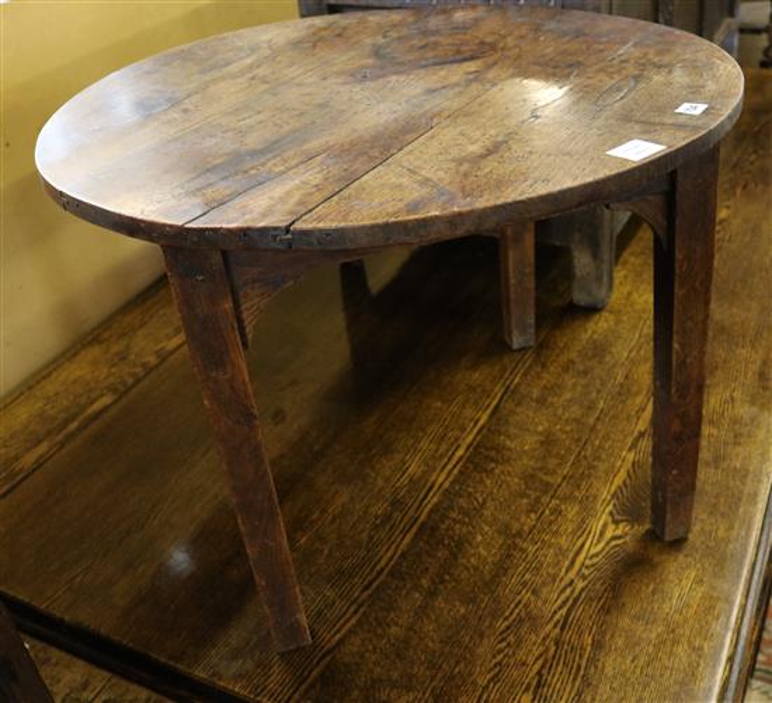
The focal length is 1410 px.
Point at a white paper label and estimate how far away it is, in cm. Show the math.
Location: (636, 149)
Edge pixels: (607, 153), (666, 148)
Apparent size = sqrt((666 - 607)**2 + (153 - 148)**2) = 59 px
Real size ~ 5.6 cm
Distance from the camera = focal length * real size / apparent size = 1410 * 5.6 / 59 = 133.8 cm
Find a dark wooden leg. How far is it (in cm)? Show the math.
Location: (237, 432)
Edge pixels: (190, 250), (294, 646)
Apparent size = sqrt((294 - 190)**2 + (646 - 250)**2) = 409 px
Real size ~ 40.9 cm
Distance from the camera = focal length * real size / apparent size = 1410 * 40.9 / 409 = 141.0 cm
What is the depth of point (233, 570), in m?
1.69
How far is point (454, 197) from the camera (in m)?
1.29
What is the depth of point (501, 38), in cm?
168.7
